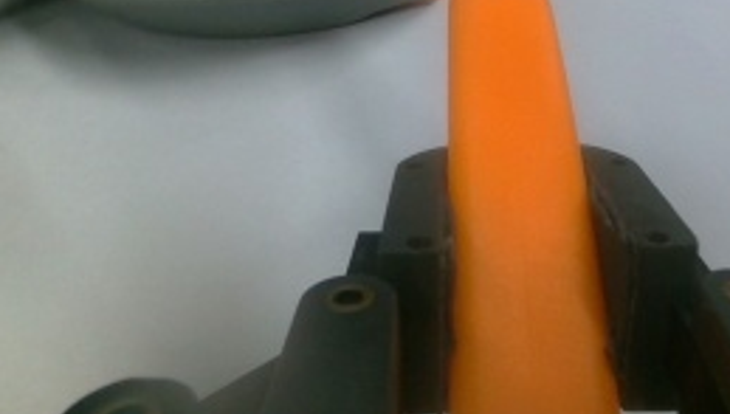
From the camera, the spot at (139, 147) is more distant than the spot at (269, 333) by 4.8 centimetres.
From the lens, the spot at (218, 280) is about 18.5 centimetres away.
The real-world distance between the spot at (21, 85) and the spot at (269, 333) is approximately 14.8 centimetres.
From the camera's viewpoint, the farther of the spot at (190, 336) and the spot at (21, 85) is the spot at (21, 85).
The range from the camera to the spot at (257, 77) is 23.8 centimetres.
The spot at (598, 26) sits 24.3 centimetres from the camera.
